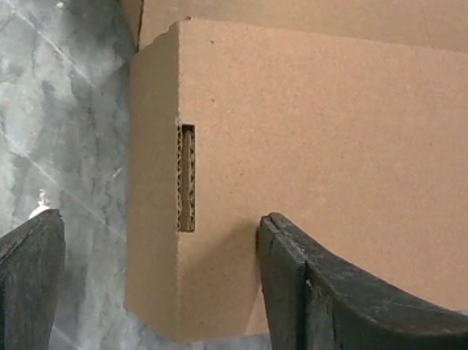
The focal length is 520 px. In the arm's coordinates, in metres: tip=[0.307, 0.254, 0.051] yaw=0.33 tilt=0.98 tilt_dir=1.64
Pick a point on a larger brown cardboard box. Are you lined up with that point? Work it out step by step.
Larger brown cardboard box: pixel (431, 163)
Spot straight below the gripper: (169, 217)
Error right in the image ≈ 0.090 m
Error up in the image ≈ 0.018 m
Image right, in the arm's axes = (cos(yaw), sin(yaw)) = (cos(0.33), sin(0.33)) = (0.946, 0.324)
Image up, in the arm's axes = (-sin(yaw), cos(yaw)) = (-0.324, 0.946)
Move = error right * image right + error up * image up = 0.090 * (0.946, 0.324) + 0.018 * (-0.324, 0.946) = (0.079, 0.046) m
New position = tip + move = (0.307, 0.254) + (0.079, 0.046) = (0.386, 0.300) m
Length of the move = sqrt(0.079^2 + 0.046^2) = 0.091 m
Lined up (within 0.02 m)? 0.091 >= 0.02, so no
